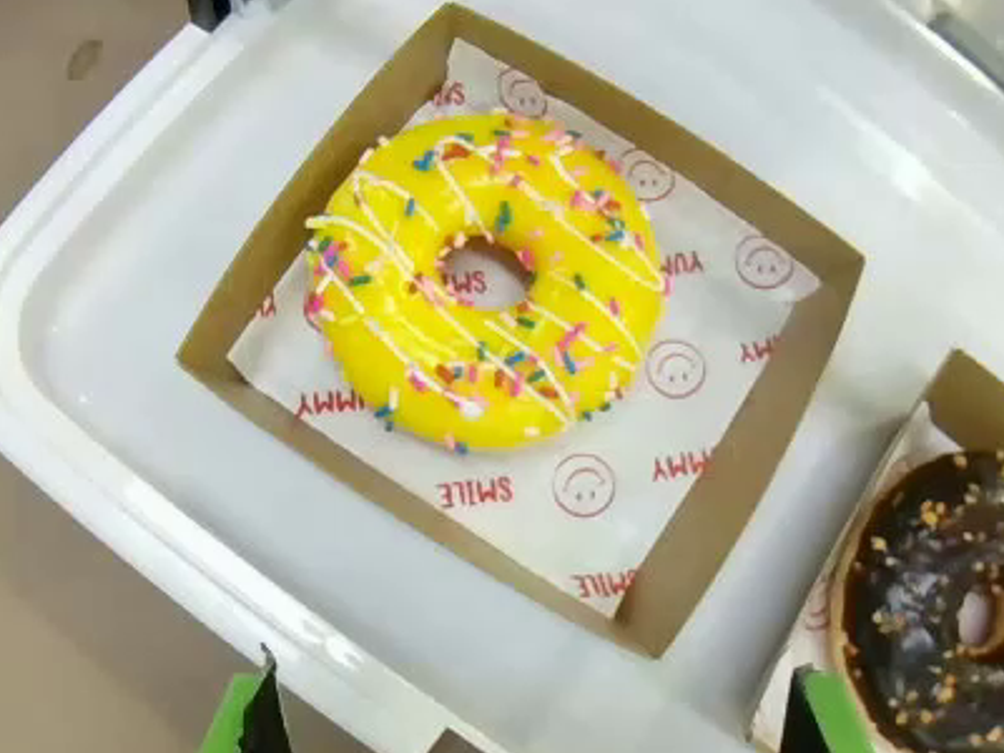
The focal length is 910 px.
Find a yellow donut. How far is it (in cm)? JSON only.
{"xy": [473, 377], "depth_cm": 21.8}
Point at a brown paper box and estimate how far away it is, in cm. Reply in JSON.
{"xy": [678, 571], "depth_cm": 23.5}
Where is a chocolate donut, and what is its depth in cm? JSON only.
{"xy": [975, 520], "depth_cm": 22.7}
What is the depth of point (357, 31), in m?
0.259
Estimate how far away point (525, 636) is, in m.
0.240
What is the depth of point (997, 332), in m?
0.279
